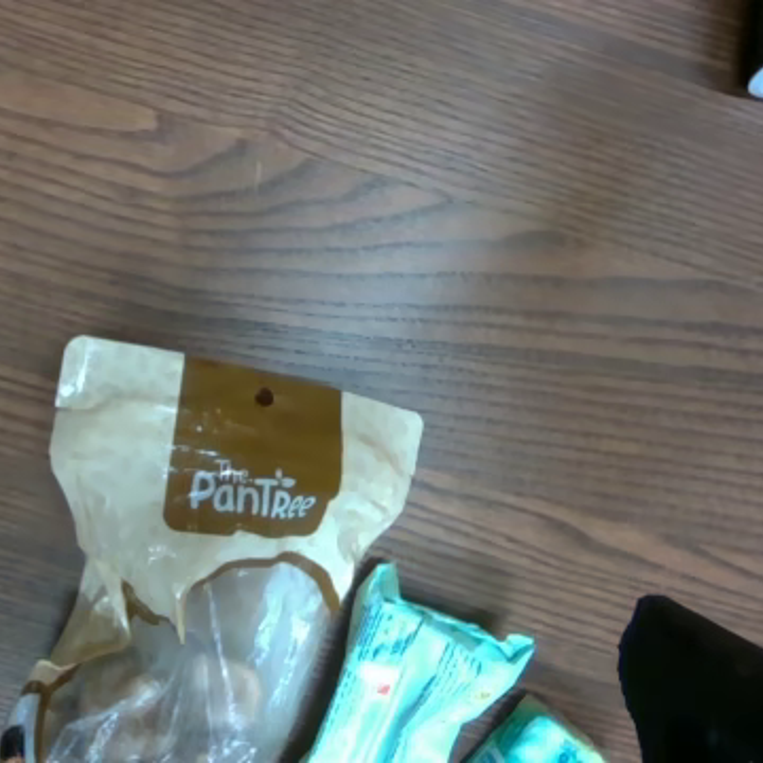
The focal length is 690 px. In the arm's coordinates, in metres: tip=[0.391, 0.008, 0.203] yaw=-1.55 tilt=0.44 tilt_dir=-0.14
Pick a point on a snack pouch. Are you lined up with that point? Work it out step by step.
Snack pouch: at (234, 467)
Where the gripper would land: (256, 467)
Offset right in the image ~ -0.008 m
Offset up in the image ~ 0.000 m
Image right, in the arm's axes = (cos(yaw), sin(yaw)) = (cos(-1.55), sin(-1.55)) = (0.021, -1.000)
Image up, in the arm's axes = (-sin(yaw), cos(yaw)) = (1.000, 0.021)
Move = offset right * image right + offset up * image up = -0.008 * (0.021, -1.000) + 0.000 * (1.000, 0.021) = (0.000, 0.008) m
Target = tip + move = (0.391, 0.008) + (0.000, 0.008) = (0.391, 0.016) m
Distance to move = sqrt(0.000**2 + 0.008**2) = 0.008 m
Lined up (within 0.02 m)? 0.008 < 0.02, so yes
